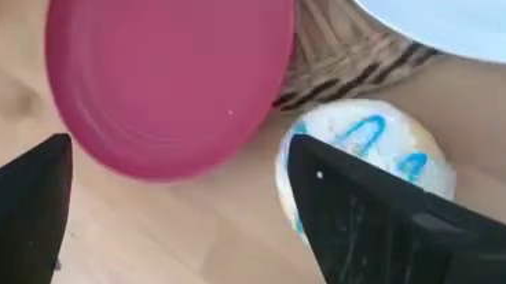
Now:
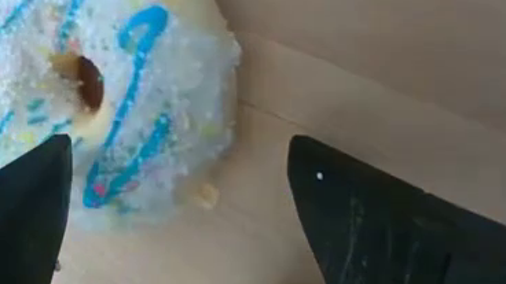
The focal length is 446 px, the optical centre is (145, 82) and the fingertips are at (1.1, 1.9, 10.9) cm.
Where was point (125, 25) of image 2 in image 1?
[403, 159]
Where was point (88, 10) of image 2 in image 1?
[378, 149]
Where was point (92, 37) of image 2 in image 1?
[381, 163]
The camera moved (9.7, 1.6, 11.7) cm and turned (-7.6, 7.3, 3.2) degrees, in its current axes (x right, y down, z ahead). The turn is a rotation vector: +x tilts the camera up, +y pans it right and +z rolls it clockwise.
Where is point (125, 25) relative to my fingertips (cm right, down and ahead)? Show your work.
Same point in image 1: (403, 159)
Lens distortion: small
With the camera's turn undone = (403, 159) rotated by (7.6, -7.3, -3.2) degrees = (332, 84)
Parallax in x = 332 − 125 = 207 px
Pixels from centre = 332 − 145 = 187 px
Depth = (focal length × move right − pixels from centre × move ahead) ÷ parallax = (446 × 9.7 − 187 × 11.7) ÷ 207 = (4326.2 − 2187.9) ÷ 207 = 2138.3 ÷ 207 = 10.3 cm
Right of the camera = (x − centre x) × depth ÷ focal length = (125 − 145) × 10.3 ÷ 446 = -0.5 cm
Down from the camera = (y − centre y) × depth ÷ focal length = (25 − 82) × 10.3 ÷ 446 = -1.3 cm
From the fingertips = (right, down, depth) − fingertips = (-0.5, -1.3, 10.3) − (1.1, 1.9, 10.9) = (-1.6, -3.2, -0.6) cm
Would closing now pinch that exact spot? no
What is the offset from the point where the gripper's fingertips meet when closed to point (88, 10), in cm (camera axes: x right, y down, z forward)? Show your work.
Same point in image 1: (378, 149)
Lens distortion: small
With the camera's turn undone = (378, 149) rotated by (7.6, -7.3, -3.2) degrees = (310, 77)
Parallax in x = 310 − 88 = 222 px
Pixels from centre = 310 − 145 = 165 px
Depth = (focal length × move right − pixels from centre × move ahead) ÷ parallax = (446 × 9.7 − 165 × 11.7) ÷ 222 = (4326.2 − 1930.5) ÷ 222 = 2395.7 ÷ 222 = 10.8 cm
Right of the camera = (x − centre x) × depth ÷ focal length = (88 − 145) × 10.8 ÷ 446 = -1.4 cm
Down from the camera = (y − centre y) × depth ÷ focal length = (10 − 82) × 10.8 ÷ 446 = -1.7 cm
From the fingertips = (right, down, depth) − fingertips = (-1.4, -1.7, 10.8) − (1.1, 1.9, 10.9) = (-2.5, -3.6, -0.1) cm
Would closing now pinch that exact spot? no
